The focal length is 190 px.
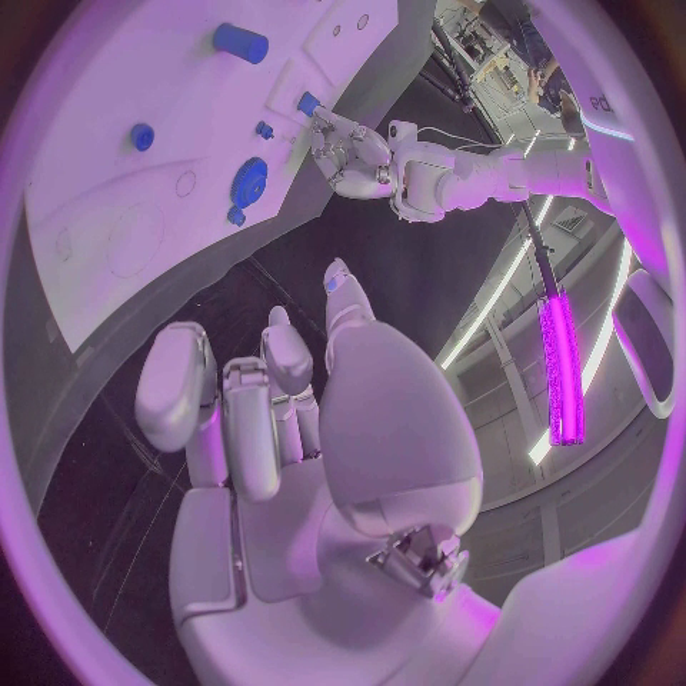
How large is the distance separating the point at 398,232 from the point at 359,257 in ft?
0.852

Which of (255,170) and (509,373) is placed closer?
(255,170)

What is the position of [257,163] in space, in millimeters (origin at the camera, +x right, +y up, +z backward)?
(-101, 183, -193)

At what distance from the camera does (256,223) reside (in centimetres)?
32.9

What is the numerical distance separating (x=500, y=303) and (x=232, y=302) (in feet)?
12.358

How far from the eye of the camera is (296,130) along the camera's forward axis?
21.9 cm

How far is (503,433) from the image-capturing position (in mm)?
1861

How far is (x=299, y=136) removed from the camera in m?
0.236

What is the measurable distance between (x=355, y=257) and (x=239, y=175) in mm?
912

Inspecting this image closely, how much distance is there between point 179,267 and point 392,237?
1.056m

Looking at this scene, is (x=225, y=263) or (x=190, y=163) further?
(x=225, y=263)

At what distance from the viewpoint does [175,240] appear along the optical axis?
0.519 ft

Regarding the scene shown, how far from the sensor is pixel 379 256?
41.56 inches

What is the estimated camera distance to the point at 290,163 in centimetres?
27.8

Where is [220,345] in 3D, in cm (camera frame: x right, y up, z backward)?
(-44.1, -0.7, -65.6)

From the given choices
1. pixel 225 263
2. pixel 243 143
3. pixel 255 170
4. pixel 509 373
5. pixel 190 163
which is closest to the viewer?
pixel 190 163

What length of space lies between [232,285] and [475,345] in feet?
11.047

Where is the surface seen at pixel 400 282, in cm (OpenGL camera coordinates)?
(38.7, 29.5, -111.7)

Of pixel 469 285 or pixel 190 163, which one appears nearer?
pixel 190 163

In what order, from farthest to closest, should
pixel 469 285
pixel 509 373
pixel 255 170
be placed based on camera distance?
1. pixel 509 373
2. pixel 469 285
3. pixel 255 170

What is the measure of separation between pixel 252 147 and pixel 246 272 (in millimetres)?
627

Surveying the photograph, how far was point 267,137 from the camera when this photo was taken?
0.542 ft

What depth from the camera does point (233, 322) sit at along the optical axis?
696 millimetres
